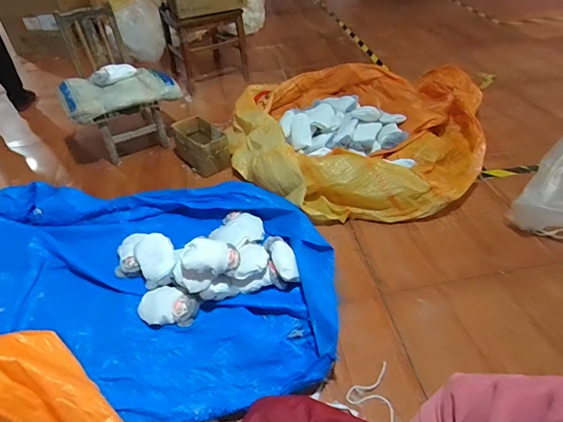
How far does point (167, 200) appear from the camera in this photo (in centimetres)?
138.0

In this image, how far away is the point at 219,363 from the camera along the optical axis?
1000mm

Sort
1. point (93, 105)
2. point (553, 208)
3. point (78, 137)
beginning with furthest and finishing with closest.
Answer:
point (78, 137) > point (93, 105) > point (553, 208)

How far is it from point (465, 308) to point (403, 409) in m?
0.364

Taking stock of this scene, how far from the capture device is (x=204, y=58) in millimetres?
2290

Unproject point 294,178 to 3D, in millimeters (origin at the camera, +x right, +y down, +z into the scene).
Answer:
(47, -119, 1387)

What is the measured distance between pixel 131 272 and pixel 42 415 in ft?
1.984

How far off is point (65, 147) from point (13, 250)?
67.3cm

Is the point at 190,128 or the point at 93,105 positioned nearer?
the point at 93,105

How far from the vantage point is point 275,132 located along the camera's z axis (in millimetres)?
1496

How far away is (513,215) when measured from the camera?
4.412 feet

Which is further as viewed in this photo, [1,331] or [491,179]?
[491,179]

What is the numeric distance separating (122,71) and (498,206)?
155.6 centimetres

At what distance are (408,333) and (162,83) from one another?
1.323m

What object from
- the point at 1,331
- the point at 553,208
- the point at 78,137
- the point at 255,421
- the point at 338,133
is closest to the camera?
the point at 255,421

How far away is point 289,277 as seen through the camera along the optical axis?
1.153 meters

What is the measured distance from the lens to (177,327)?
1079mm

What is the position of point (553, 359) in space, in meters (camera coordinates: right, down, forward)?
(0.729, 0.397, 1.009)

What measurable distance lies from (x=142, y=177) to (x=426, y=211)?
1.145m

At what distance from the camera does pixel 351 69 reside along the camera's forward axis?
181.8 cm

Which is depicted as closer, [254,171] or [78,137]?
[254,171]

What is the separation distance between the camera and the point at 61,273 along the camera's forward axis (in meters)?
1.213

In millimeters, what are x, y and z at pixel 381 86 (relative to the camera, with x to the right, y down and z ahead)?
(502, -621, 1881)
